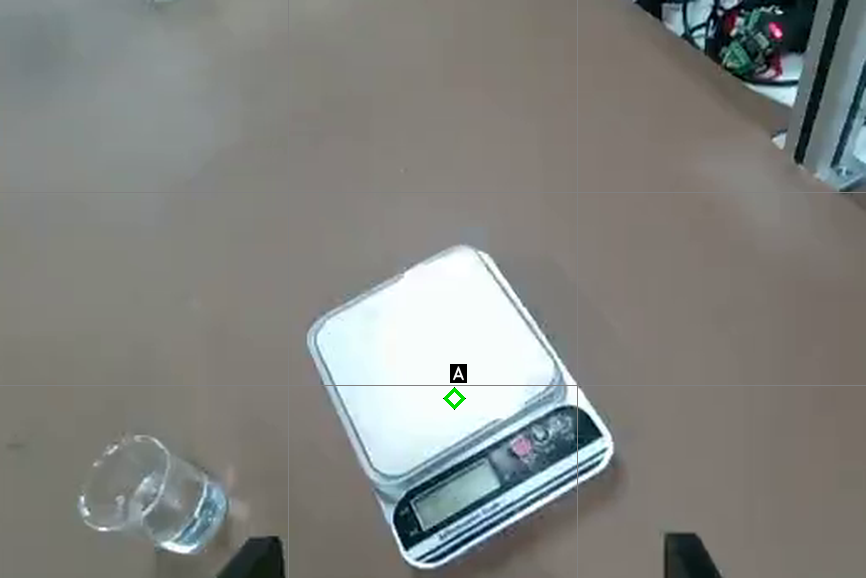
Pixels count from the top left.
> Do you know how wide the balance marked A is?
Best guess: 14.3cm.
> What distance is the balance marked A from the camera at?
Looks like 42.3cm.
